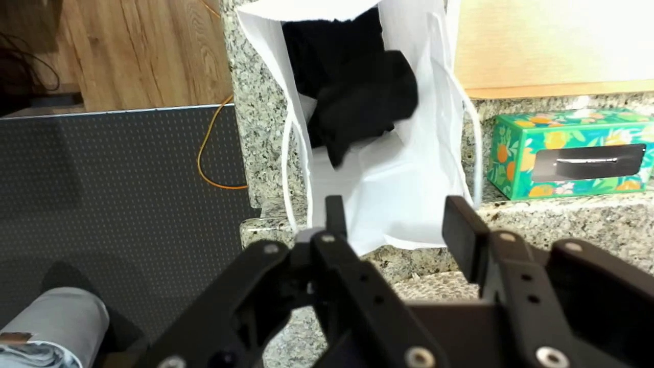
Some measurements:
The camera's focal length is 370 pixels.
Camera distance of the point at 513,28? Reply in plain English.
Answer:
Looks like 58.0 cm.
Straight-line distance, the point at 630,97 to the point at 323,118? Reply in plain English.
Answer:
Estimated: 53.5 cm.
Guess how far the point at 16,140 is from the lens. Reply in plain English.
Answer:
I'd estimate 145.2 cm.
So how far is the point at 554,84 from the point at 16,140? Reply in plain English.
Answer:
Just about 179.1 cm.
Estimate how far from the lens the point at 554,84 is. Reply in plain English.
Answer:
61.9 cm.
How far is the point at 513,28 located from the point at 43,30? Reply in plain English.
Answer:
Best guess: 149.4 cm.
